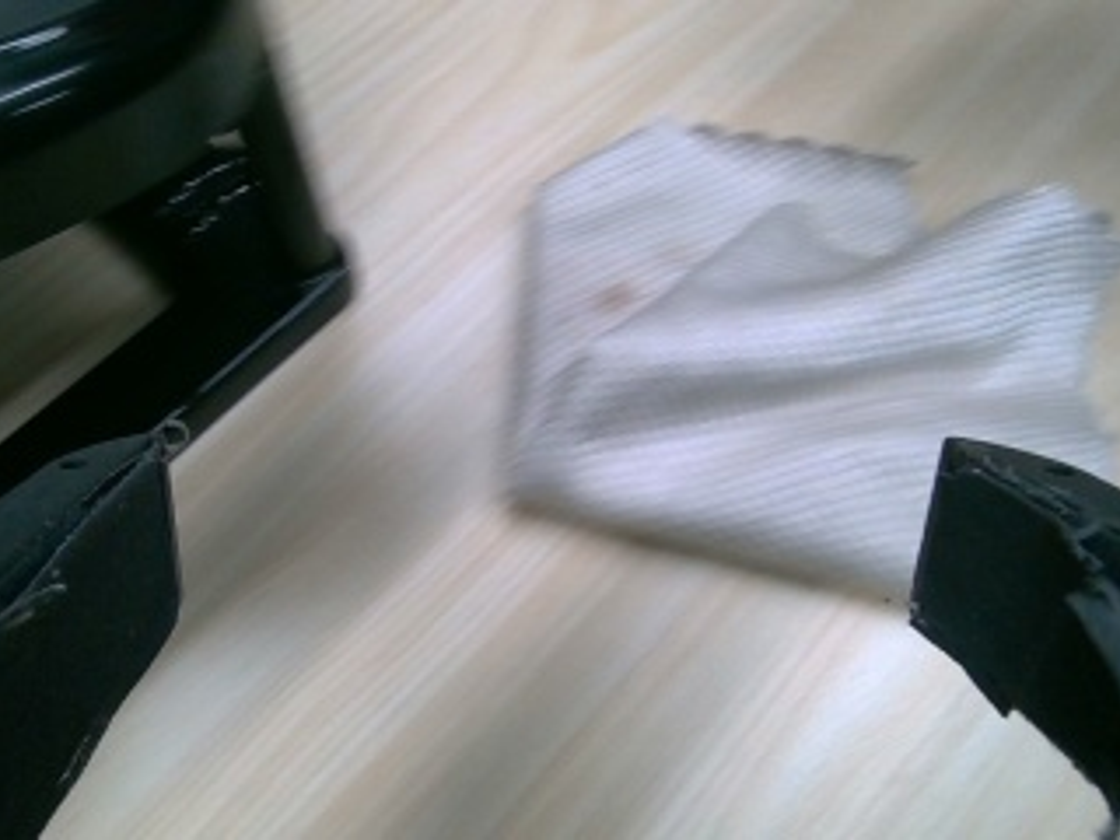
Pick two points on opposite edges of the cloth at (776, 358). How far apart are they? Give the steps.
Actual size ~ 15.1 cm
Edges: (522, 310), (1096, 420)
Apparent size = sqrt((1096 - 522)**2 + (420 - 310)**2) = 584 px
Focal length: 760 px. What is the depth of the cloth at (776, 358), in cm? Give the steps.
Distance = focal length * actual size / apparent size = 760 * 15.1 / 584 = 19.7 cm
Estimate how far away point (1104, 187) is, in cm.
22.7
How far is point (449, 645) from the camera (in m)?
0.17
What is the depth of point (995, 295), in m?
0.21
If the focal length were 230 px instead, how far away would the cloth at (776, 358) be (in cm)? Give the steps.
Distance = focal length * actual size / apparent size = 230 * 15.1 / 584 = 5.9 cm
